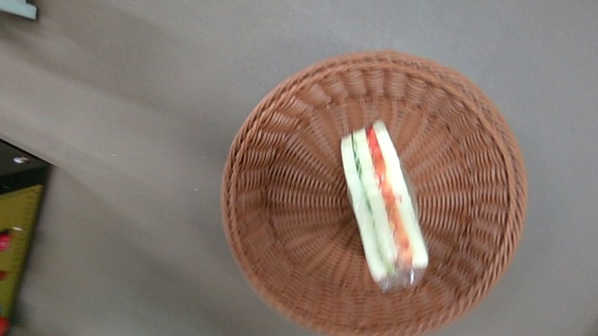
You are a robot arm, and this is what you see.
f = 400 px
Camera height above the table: 43.8 cm
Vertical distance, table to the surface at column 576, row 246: 0.0 cm
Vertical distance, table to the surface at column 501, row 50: 0.0 cm
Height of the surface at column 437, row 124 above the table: 1.7 cm
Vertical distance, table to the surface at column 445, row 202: 1.8 cm
